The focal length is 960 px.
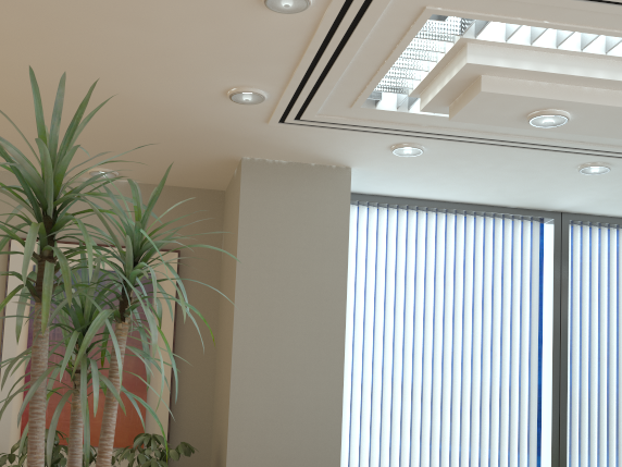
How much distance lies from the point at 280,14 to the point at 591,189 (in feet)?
11.7

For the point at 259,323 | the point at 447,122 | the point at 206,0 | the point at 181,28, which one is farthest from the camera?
the point at 259,323

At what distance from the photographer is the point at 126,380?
718 centimetres

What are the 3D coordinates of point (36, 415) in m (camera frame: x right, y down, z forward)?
(-0.76, 0.50, 2.58)

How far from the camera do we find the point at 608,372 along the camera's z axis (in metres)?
7.93

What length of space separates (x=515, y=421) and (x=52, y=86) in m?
4.42

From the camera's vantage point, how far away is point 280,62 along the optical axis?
16.9 feet

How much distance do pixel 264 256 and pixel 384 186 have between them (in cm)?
125

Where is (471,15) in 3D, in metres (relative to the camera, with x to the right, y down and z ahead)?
(0.73, -0.98, 4.54)

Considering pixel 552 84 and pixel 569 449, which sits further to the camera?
pixel 569 449

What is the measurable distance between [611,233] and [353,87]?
3589 mm

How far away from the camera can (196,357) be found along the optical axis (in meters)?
7.36

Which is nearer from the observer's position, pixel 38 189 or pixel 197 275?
pixel 38 189

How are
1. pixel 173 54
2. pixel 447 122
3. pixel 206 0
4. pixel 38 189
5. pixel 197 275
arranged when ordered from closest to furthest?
pixel 38 189
pixel 206 0
pixel 173 54
pixel 447 122
pixel 197 275

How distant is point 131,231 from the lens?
268 cm

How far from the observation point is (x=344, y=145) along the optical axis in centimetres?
647

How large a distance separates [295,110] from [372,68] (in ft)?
2.49

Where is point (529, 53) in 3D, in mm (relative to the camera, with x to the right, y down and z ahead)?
(1075, -878, 4913)

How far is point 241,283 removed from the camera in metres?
6.61

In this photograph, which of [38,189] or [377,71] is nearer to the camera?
[38,189]

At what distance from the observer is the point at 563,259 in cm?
788

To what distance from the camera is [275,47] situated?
497cm

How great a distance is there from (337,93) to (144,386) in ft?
9.57
